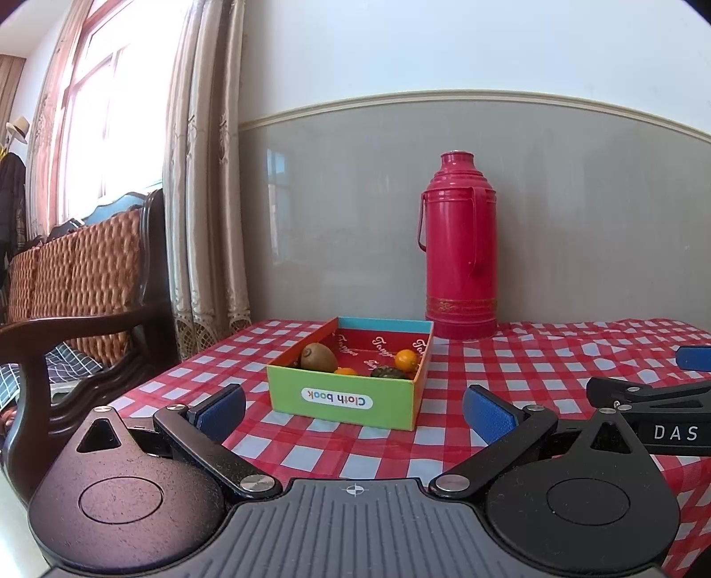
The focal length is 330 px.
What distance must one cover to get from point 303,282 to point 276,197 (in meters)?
0.24

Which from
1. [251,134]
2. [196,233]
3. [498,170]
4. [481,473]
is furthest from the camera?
[251,134]

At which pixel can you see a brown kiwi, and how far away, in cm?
(318,355), 42.0 cm

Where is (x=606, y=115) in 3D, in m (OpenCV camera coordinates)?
(0.633, -0.480, 0.544)

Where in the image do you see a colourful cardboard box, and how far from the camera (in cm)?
(341,402), 33.4 cm

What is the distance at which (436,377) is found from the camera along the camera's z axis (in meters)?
0.45

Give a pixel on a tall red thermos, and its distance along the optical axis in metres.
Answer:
[460, 249], 0.571 metres

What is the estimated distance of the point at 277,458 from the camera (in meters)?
0.28

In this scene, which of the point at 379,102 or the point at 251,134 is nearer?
the point at 379,102

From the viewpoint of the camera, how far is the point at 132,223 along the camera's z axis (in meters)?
0.79

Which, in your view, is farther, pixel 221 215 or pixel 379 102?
pixel 221 215

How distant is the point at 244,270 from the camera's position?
2.679ft

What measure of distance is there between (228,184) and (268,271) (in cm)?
25.4

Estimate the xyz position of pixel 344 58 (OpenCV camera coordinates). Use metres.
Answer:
(-0.028, -0.660, 0.703)

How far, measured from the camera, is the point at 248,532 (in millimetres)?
45

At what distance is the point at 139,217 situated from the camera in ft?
2.59

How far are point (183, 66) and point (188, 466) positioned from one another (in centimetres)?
101.5

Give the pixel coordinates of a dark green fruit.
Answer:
[388,373]

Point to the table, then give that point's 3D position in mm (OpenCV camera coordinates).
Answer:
(555, 369), at (304, 94, 431)

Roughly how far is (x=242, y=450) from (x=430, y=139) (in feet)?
2.37

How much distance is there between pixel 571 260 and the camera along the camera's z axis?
2.135 feet

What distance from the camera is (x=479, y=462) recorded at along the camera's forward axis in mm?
67
